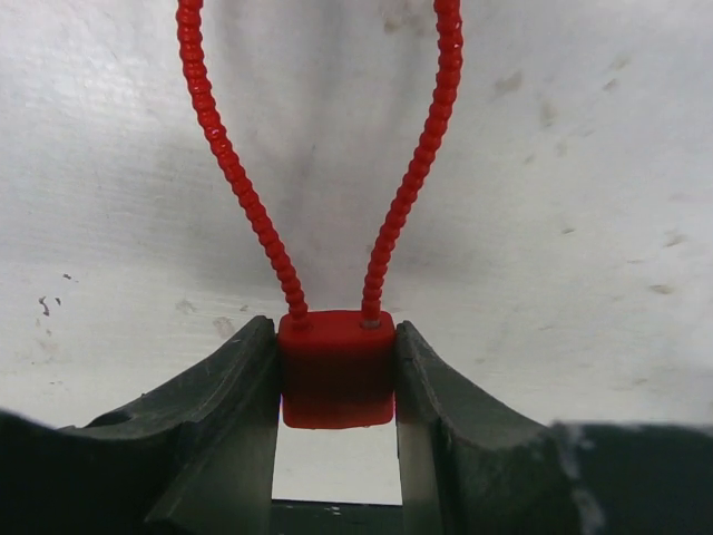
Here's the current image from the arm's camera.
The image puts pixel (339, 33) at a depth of 13.2 cm.
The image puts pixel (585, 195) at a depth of 16.8 cm.
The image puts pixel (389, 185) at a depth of 15.8 cm.
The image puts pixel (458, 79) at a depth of 11.0 cm.
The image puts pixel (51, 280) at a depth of 16.4 cm.
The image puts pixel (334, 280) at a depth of 17.6 cm.
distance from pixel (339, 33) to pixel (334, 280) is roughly 8.1 cm
